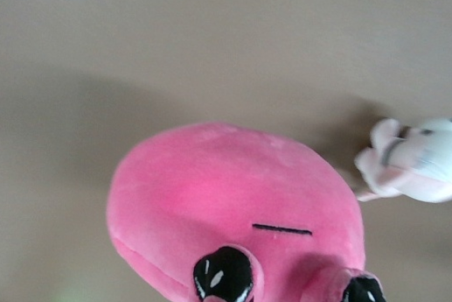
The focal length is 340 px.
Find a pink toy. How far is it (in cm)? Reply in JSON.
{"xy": [227, 214], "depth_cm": 18.2}
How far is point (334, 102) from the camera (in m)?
0.514
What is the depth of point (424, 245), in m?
0.662
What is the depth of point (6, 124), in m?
0.472
